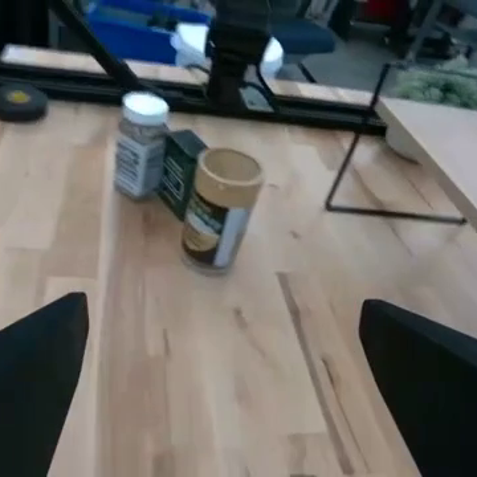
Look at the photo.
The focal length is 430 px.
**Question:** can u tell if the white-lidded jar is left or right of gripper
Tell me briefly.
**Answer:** That's left.

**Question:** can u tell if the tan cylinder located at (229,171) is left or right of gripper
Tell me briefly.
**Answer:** That's right.

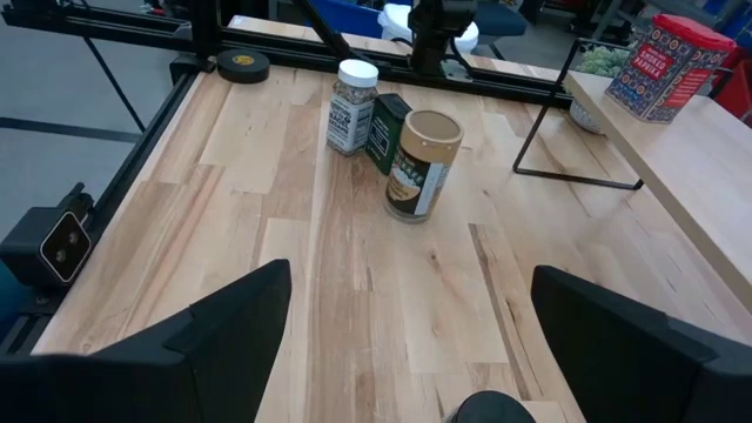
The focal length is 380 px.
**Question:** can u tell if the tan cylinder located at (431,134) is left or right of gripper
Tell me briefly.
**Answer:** That's right.

